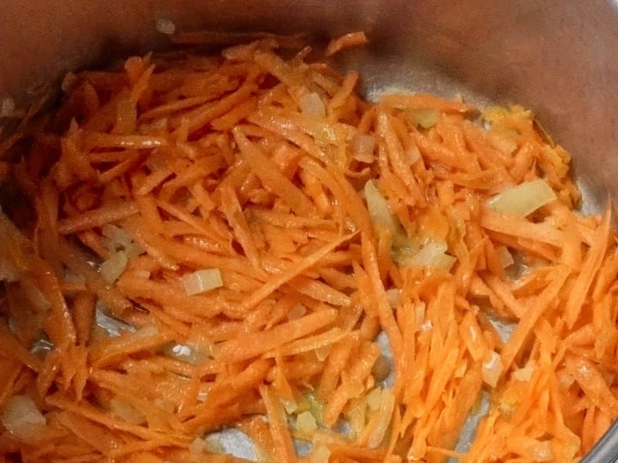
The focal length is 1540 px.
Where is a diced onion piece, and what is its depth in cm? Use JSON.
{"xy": [523, 197], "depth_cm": 44.8}
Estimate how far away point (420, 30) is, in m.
0.463
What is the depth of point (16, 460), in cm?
41.2
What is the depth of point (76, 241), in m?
0.456
